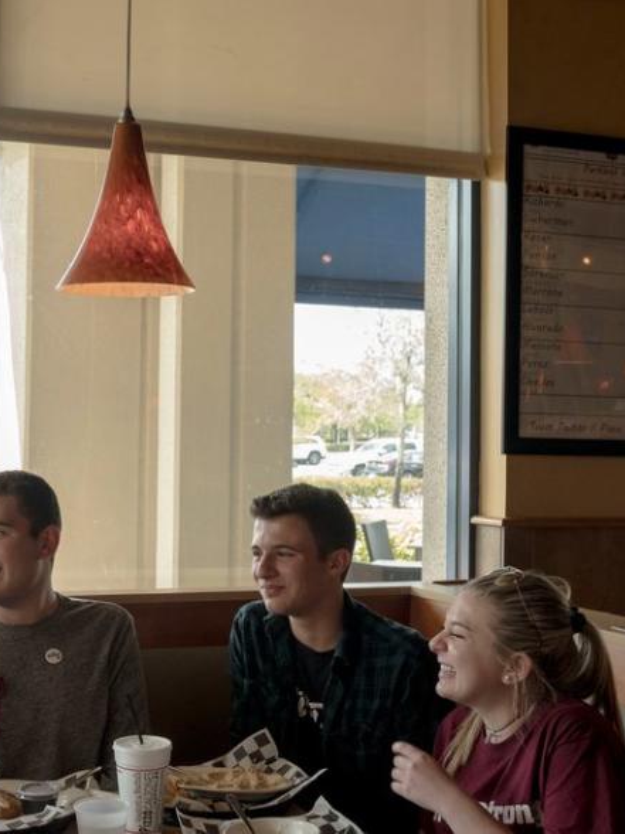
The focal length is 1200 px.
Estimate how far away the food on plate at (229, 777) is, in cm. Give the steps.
Endpoints: (172, 778), (286, 780)
Actual size ≈ 20.7 cm
Size in pixels = √((286 − 172)² + (780 − 778)²) = 114 px
Distance from the camera = focal length × actual size ÷ size in pixels = 1200 × 20.7 ÷ 114 = 217.9 cm
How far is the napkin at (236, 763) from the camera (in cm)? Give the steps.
Endpoints: (172, 806), (317, 772)
Actual size ≈ 28.6 cm
Size in pixels = √((317 − 172)² + (806 − 772)²) = 149 px
Distance from the camera = focal length × actual size ÷ size in pixels = 1200 × 28.6 ÷ 149 = 230.3 cm
